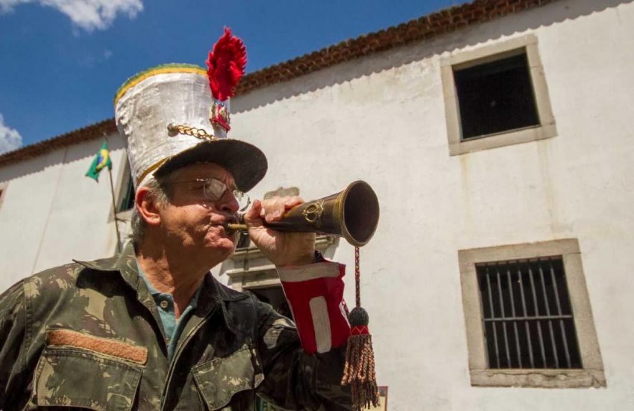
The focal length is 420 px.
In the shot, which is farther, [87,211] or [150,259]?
[87,211]

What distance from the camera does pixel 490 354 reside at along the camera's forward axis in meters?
5.43

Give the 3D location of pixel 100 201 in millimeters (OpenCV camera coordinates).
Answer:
(-5105, -102, 9906)

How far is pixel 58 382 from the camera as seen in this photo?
4.98 feet

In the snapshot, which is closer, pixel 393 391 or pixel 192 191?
pixel 192 191

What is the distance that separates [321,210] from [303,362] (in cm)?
70

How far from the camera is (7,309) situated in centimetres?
158

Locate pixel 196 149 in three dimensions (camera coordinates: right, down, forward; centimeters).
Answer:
(-60, -28, 207)

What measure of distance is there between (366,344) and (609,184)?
5.08 meters

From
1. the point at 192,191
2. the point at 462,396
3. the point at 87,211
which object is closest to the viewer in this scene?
the point at 192,191

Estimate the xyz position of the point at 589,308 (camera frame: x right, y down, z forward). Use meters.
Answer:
(3.22, 1.22, 4.96)

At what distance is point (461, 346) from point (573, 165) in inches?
112

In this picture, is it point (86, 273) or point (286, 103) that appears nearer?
point (86, 273)

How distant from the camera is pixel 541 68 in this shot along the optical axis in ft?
20.6

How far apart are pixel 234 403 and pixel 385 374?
167 inches

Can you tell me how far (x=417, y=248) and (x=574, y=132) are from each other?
266cm

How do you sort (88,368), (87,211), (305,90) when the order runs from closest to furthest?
1. (88,368)
2. (305,90)
3. (87,211)

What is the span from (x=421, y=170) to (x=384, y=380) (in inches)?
121

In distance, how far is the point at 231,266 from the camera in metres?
7.50

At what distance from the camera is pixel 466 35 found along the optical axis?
7.02 meters

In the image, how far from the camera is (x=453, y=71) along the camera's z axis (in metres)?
7.00

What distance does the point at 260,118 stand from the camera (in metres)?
8.45

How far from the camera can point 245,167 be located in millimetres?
2400
